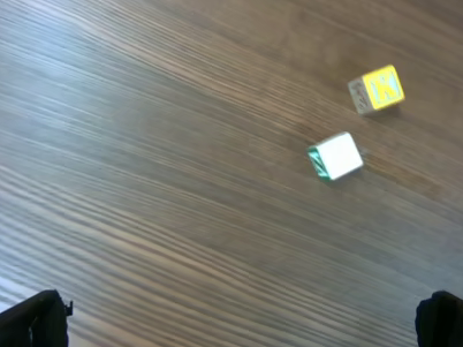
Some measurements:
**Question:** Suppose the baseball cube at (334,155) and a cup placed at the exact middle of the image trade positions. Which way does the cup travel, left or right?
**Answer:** Right.

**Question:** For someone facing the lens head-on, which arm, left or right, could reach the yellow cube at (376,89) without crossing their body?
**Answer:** Left.

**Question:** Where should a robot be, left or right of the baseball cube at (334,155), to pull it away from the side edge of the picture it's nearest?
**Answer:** Left.

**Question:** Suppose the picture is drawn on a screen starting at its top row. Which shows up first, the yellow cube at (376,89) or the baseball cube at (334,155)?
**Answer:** The yellow cube.

